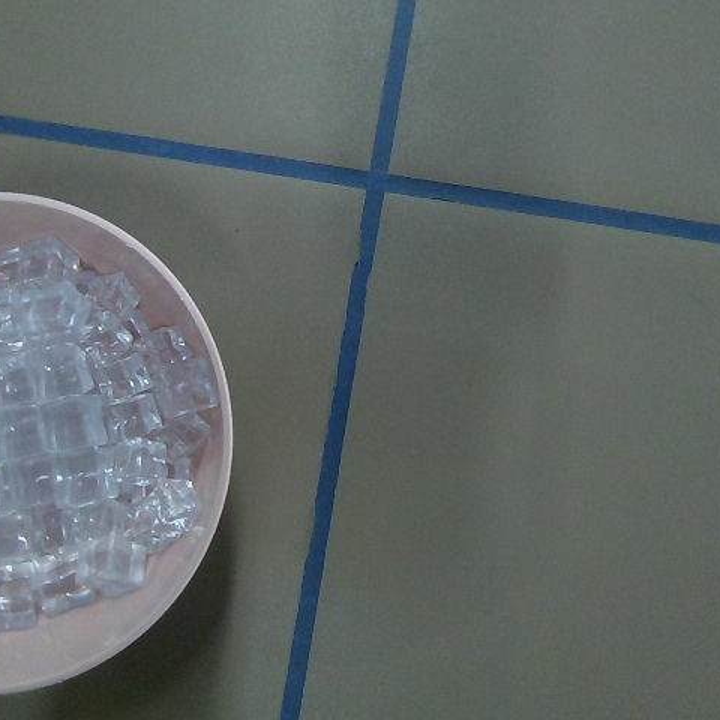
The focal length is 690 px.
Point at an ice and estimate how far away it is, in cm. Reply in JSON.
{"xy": [9, 584], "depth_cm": 31.9}
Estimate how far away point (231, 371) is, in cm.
37.5
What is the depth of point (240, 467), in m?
0.372
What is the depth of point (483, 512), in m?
0.370
